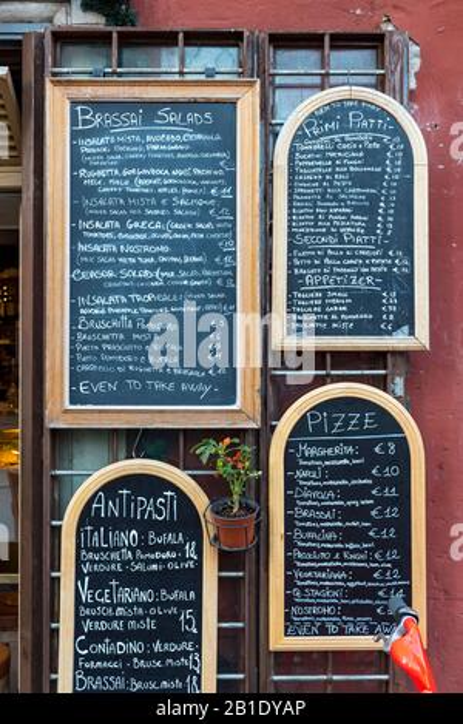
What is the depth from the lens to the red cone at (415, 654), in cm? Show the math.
Edge pixels: (403, 617), (425, 692)
Physical span across the view ≈ 31.4 cm
Span in the image = √((425 − 403)² + (692 − 617)²) = 78 px
Focal length ≈ 640 px
Distance = focal length × physical span ÷ span in the image = 640 × 31.4 ÷ 78 = 257.6 cm
